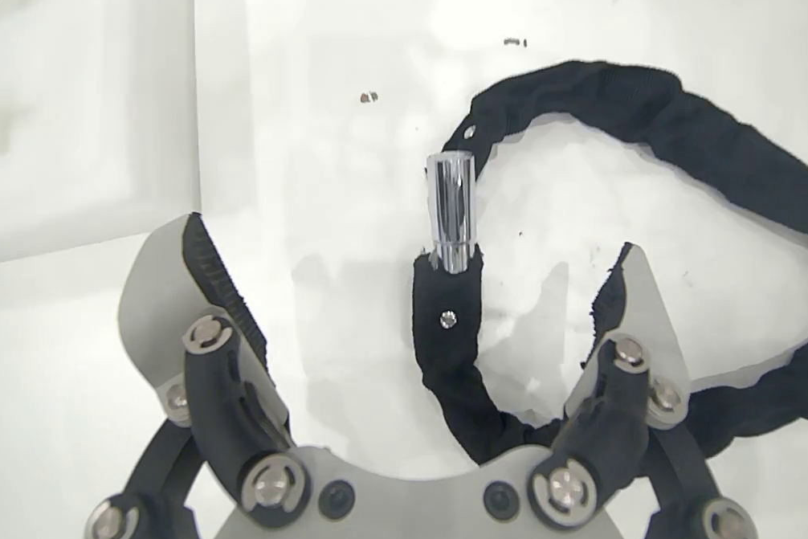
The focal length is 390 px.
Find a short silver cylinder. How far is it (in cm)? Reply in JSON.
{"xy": [450, 201], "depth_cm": 14.8}
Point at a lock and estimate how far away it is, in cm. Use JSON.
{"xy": [738, 161], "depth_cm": 15.8}
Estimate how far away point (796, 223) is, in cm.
15.5
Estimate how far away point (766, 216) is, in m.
0.161
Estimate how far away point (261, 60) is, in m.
0.211
